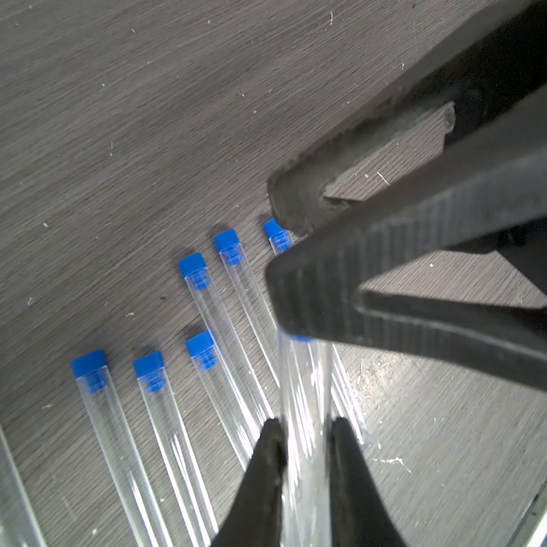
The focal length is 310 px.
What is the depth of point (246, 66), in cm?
23.4
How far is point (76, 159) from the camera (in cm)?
19.3
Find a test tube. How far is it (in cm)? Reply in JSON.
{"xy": [90, 365], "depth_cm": 17.8}
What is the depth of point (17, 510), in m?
0.162
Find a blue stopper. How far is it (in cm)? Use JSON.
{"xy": [148, 365], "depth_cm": 18.4}
